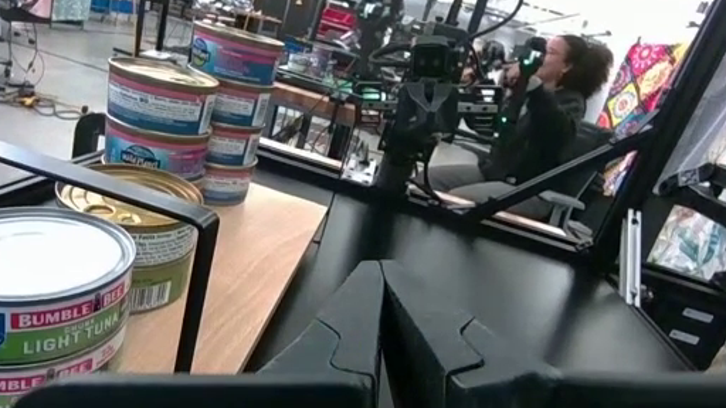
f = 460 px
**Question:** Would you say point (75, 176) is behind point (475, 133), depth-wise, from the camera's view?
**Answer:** No

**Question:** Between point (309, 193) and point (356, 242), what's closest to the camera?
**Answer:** point (356, 242)

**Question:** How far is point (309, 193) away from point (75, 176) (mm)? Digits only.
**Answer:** 542

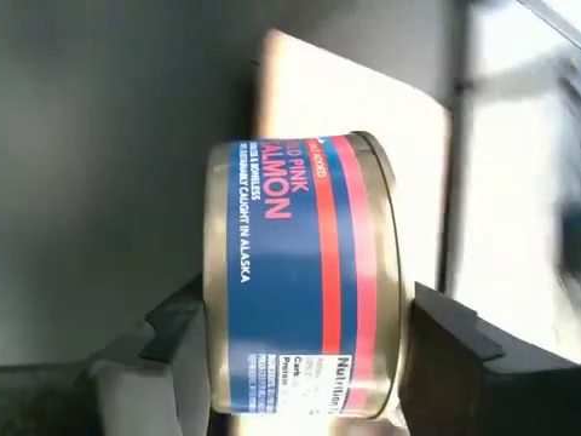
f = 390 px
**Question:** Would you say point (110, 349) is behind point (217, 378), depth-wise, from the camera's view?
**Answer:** No

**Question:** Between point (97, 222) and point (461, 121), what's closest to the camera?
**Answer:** point (97, 222)

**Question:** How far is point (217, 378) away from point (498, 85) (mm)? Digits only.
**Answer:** 601

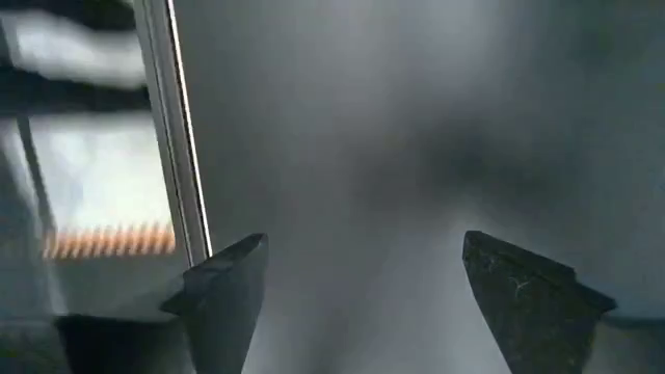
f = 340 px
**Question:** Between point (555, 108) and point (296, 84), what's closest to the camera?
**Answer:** point (555, 108)

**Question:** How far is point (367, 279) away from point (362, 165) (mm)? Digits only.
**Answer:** 57

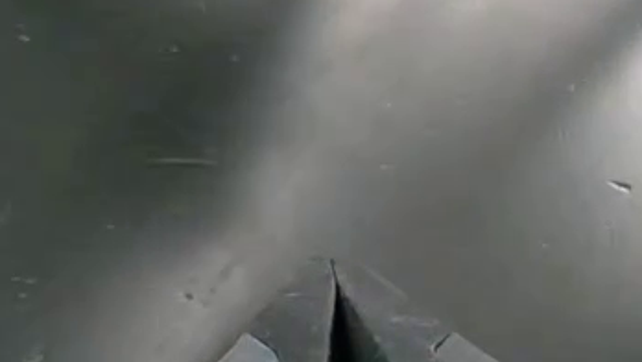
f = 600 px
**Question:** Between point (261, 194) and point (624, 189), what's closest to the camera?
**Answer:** point (261, 194)

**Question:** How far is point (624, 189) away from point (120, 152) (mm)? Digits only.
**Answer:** 153

